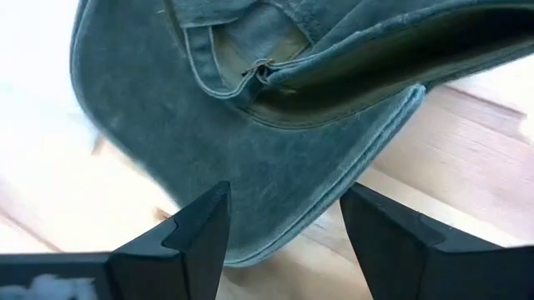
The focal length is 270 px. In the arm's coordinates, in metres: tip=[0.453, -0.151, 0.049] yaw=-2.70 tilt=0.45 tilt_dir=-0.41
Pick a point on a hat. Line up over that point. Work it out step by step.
Hat: pixel (253, 92)
Where the gripper would land: (294, 193)
Gap right in the picture ≈ -0.028 m
Gap up in the picture ≈ 0.049 m
Picture right, in the arm's axes = (cos(yaw), sin(yaw)) = (cos(-2.70), sin(-2.70)) = (-0.904, -0.427)
Picture up, in the arm's axes = (-sin(yaw), cos(yaw)) = (0.427, -0.904)
Move = gap right × picture right + gap up × picture up = -0.028 × (-0.904, -0.427) + 0.049 × (0.427, -0.904) = (0.046, -0.032) m
Goal = tip + move = (0.453, -0.151) + (0.046, -0.032) = (0.499, -0.183) m
Length of the move = √(0.046² + (-0.032)²) = 0.056 m
Lined up already (within 0.02 m)? 0.056 ≥ 0.02, so no
